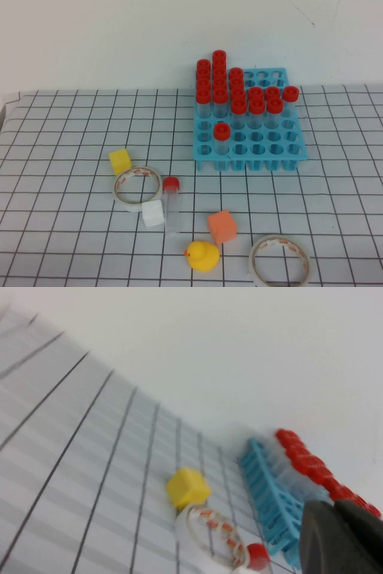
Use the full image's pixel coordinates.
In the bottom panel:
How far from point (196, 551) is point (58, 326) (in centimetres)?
41.8

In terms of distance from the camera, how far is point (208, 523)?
451mm

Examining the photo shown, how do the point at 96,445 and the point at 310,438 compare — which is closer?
the point at 96,445

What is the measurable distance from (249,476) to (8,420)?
41.3 cm

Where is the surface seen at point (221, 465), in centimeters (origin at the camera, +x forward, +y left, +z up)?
(67.3, -5.4, -5.7)

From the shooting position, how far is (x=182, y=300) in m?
0.572

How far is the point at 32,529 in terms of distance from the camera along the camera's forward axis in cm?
30.2

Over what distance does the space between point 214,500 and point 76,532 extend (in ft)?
0.823

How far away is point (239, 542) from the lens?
456 mm

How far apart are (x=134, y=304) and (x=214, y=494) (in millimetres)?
322

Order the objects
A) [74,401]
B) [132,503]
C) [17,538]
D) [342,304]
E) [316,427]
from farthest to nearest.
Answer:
[316,427] > [342,304] > [74,401] > [132,503] > [17,538]

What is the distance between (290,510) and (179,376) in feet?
0.933

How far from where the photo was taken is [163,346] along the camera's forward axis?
603 mm

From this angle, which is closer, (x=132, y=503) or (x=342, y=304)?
(x=132, y=503)

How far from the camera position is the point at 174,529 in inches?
16.51

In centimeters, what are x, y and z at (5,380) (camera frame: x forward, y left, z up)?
(42.6, 21.8, 6.2)

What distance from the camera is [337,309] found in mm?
577

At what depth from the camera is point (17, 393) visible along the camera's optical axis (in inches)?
16.65

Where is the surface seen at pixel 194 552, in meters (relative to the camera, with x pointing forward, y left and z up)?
(0.393, -0.002, -0.127)

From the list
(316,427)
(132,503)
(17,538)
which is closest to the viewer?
(17,538)

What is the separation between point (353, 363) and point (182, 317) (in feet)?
0.972

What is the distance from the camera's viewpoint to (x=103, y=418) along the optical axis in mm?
517

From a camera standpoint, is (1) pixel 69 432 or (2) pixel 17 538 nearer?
(2) pixel 17 538
